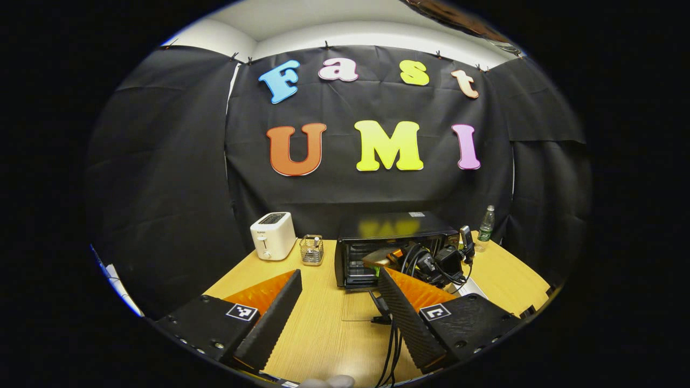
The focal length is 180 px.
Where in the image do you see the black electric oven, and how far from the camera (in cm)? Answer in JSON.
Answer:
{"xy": [395, 236], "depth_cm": 40.3}

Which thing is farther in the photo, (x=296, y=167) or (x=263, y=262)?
(x=296, y=167)

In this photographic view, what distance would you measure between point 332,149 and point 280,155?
0.274m

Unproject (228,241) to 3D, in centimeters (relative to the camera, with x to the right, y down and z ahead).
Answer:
(-64.7, 28.3, 78.9)

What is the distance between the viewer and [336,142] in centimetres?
81.4

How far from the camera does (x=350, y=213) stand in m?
0.835

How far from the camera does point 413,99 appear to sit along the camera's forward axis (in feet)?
2.536

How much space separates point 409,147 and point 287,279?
86.8 centimetres

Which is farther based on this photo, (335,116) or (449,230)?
(335,116)

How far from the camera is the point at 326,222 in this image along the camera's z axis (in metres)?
0.843

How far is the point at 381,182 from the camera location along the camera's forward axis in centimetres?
81.9

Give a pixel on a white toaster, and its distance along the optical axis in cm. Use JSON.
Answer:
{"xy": [271, 242], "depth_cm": 57.0}

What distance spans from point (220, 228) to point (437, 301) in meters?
0.994

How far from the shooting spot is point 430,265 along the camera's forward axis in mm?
274

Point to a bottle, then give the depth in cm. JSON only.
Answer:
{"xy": [486, 229], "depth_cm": 50.0}

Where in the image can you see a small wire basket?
[311,249]

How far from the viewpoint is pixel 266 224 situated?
57.6 cm

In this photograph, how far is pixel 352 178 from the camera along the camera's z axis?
825 millimetres

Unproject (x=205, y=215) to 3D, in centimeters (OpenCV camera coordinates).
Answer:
(-69.9, 10.2, 66.5)

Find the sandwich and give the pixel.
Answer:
[378, 257]

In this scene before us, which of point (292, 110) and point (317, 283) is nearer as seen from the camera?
point (317, 283)

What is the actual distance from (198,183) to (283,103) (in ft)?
2.191
